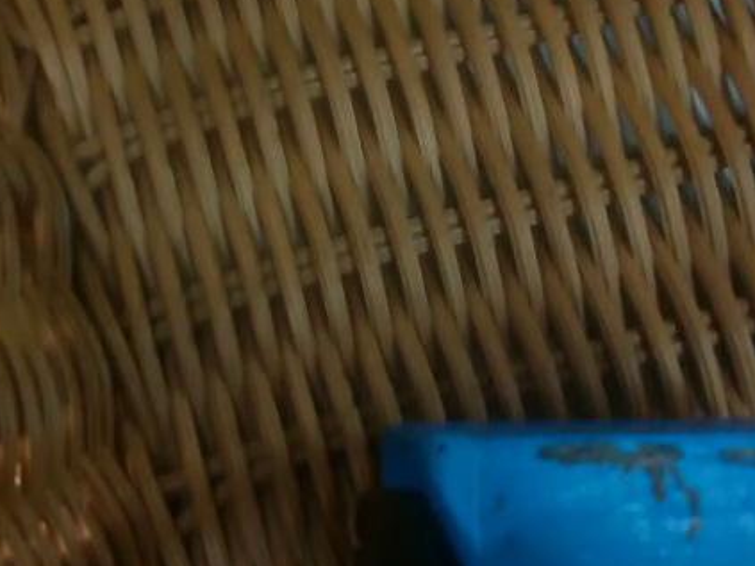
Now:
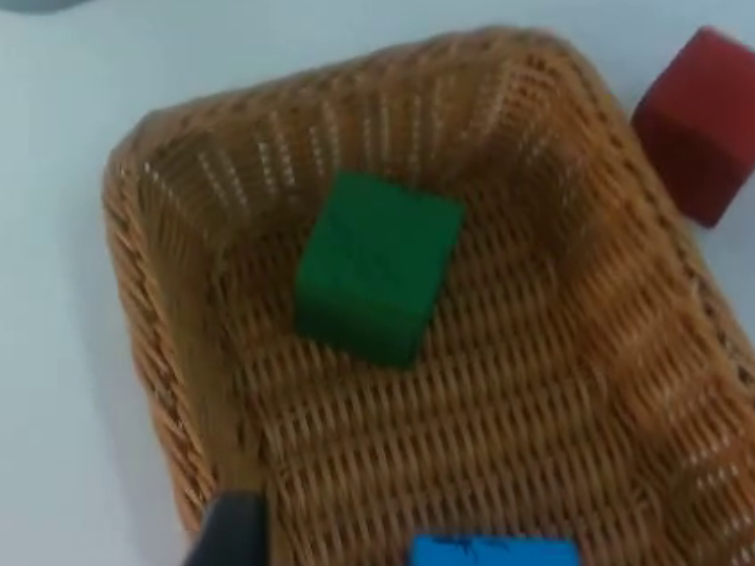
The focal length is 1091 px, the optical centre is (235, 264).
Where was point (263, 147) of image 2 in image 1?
out of view
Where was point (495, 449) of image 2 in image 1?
[635, 97]
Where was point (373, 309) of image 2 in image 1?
out of view
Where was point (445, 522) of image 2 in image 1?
[502, 285]
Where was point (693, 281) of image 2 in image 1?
out of view
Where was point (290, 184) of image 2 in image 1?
out of view
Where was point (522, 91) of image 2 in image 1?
out of view
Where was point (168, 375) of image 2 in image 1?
out of view
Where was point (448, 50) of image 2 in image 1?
out of view
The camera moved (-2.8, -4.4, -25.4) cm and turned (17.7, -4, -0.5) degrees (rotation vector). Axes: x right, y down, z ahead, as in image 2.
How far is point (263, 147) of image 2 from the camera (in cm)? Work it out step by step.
Match in image 1: out of view, so can't triangulate
Depth ≈ 43.5 cm
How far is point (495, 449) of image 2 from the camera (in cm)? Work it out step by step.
Match in image 1: (635, 97)
Lens distortion: small
Corrected for the turn = (635, 97) rotated by (-17.7, 4, 0.5) degrees = (725, 441)
Shift in x = 725 − 495 = 230 px
Pixels from centre = 725 − 235 = 490 px
Depth = (focal length × move right − pixels from centre × move ahead) / shift = (1091 × (-2.8) − 490 × (-25.4)) / 230 = (-3054.8 − (-12446)) / 230 = 9391.2 / 230 = 40.8 cm
